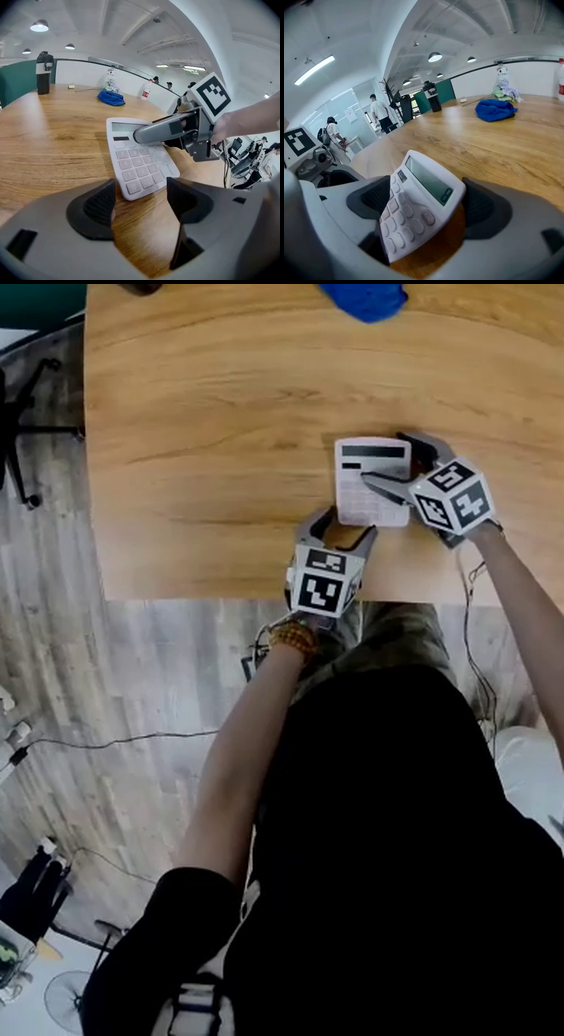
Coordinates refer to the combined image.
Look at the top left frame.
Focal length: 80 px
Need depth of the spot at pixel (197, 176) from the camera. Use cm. 17.4 centimetres
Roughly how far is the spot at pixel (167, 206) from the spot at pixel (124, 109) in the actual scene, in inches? 14.8 inches
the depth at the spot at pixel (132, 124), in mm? 177 millimetres
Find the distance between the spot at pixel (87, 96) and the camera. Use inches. 13.9 inches
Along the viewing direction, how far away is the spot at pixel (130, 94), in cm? 79.5 centimetres
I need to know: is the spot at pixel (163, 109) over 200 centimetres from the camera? no
